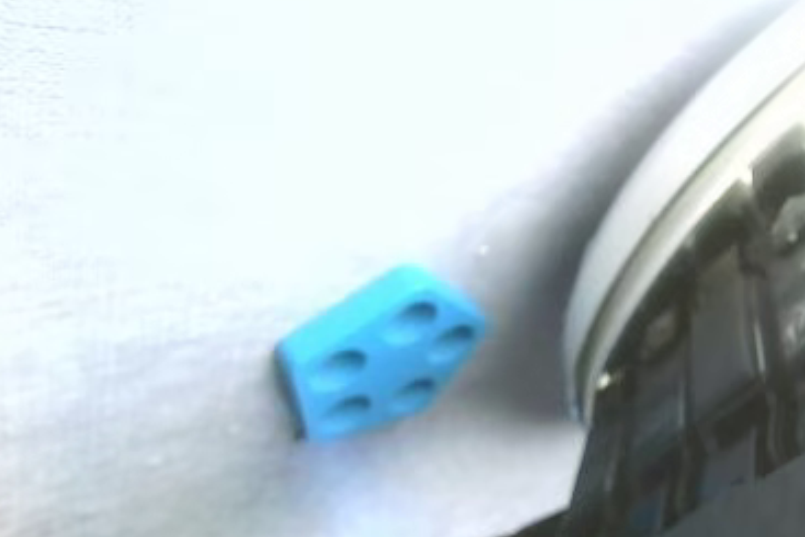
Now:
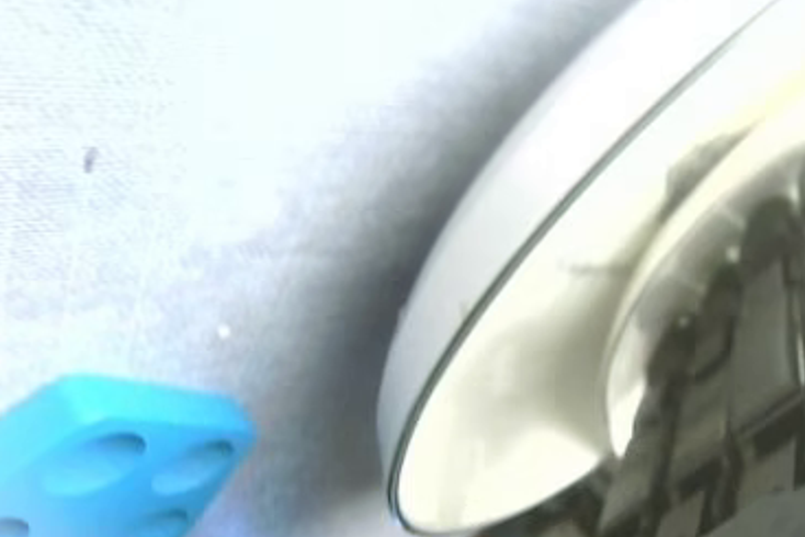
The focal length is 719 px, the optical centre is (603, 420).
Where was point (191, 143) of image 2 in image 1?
[504, 118]
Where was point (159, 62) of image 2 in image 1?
[503, 70]
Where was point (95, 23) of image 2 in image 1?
[483, 47]
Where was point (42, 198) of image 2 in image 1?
[433, 144]
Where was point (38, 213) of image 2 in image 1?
[428, 153]
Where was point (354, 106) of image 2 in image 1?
[584, 101]
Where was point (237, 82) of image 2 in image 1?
[533, 83]
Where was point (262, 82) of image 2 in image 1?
[544, 84]
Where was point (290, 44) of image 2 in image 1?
[562, 62]
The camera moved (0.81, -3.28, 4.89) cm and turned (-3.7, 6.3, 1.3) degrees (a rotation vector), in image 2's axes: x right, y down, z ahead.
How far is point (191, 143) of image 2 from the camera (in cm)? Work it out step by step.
Match in image 1: (504, 118)
Lens distortion: small
Corrected for the turn = (504, 118) rotated by (3.7, -6.3, -1.3) degrees = (410, 58)
Parallax in x = 410 - 191 = 219 px
Pixels from centre = 410 - 603 = -193 px
Depth = (focal length · move right - pixels from centre · move ahead) / parallax = (719 · 0.81 - (-193) · 4.89) / 219 = (582.39 - (-943.77)) / 219 = 1526.16 / 219 = 7.0 cm
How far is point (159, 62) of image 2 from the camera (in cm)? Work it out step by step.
Match in image 1: (503, 70)
Lens distortion: small
Corrected for the turn = (503, 70) rotated by (3.7, -6.3, -1.3) degrees = (407, 5)
Parallax in x = 407 - 159 = 248 px
Pixels from centre = 407 - 603 = -196 px
Depth = (focal length · move right - pixels from centre · move ahead) / parallax = (719 · 0.81 - (-196) · 4.89) / 248 = (582.39 - (-958.44)) / 248 = 1540.83 / 248 = 6.2 cm
